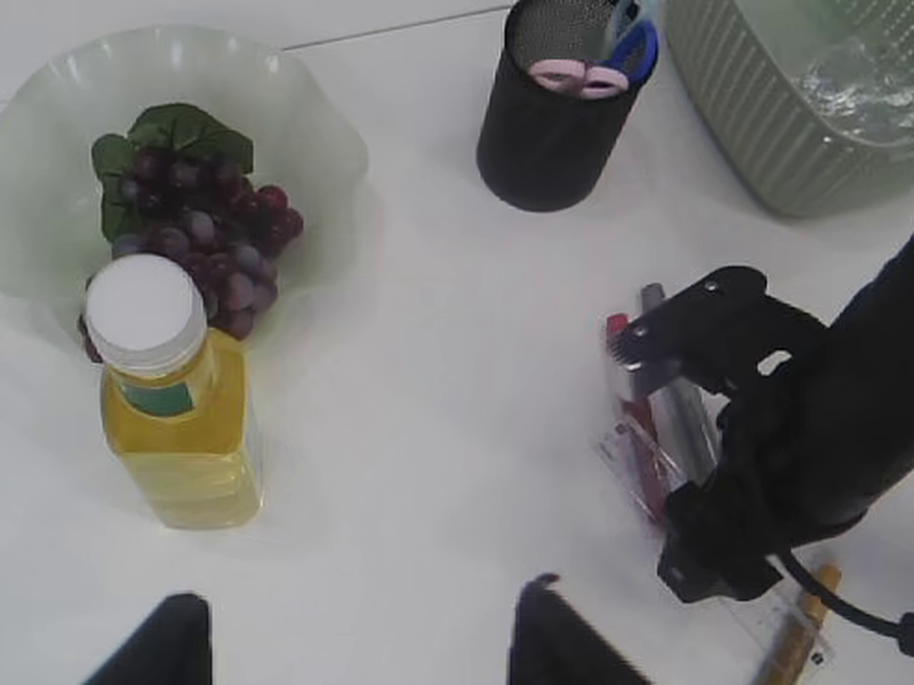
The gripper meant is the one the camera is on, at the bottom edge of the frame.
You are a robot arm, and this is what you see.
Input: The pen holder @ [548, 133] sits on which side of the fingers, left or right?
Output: right
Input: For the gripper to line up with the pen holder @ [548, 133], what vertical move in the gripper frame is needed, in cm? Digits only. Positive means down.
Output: -3.7
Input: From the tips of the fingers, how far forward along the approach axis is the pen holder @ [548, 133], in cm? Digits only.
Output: 42.5
